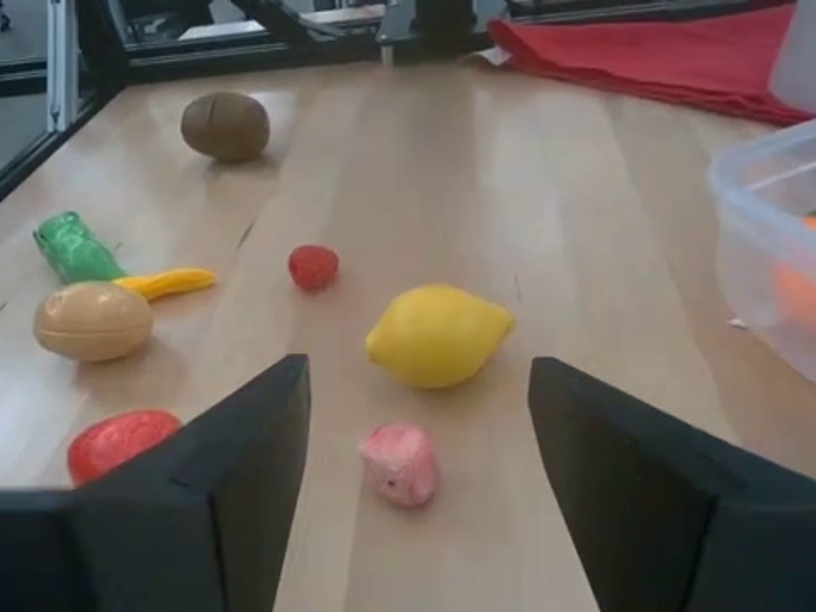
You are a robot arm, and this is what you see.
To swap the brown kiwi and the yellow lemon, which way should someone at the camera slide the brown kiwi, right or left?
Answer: Right.
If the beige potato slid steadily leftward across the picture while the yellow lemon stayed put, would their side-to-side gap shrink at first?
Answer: No.
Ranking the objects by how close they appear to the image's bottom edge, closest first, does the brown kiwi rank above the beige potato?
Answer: No.
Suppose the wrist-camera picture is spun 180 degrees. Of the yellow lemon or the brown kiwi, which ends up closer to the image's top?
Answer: The yellow lemon.
